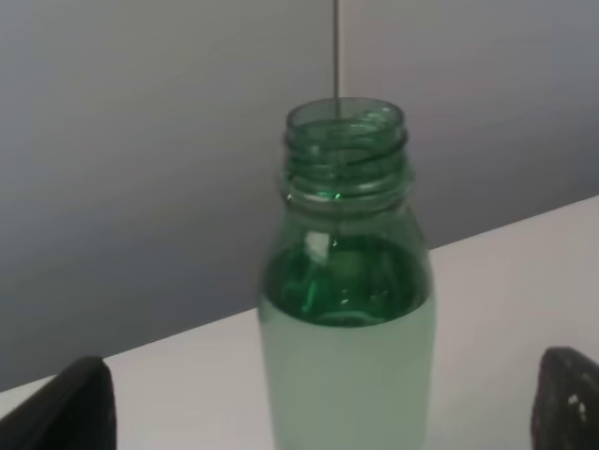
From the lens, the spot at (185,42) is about 0.445 metres away.
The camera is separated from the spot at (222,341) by 0.414 metres.
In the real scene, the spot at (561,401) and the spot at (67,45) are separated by 0.391 metres, point to point.
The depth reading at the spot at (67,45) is 0.412 metres.
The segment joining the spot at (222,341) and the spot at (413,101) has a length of 0.267 metres.
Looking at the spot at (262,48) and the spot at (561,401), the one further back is the spot at (262,48).
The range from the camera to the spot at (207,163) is 0.498 metres.
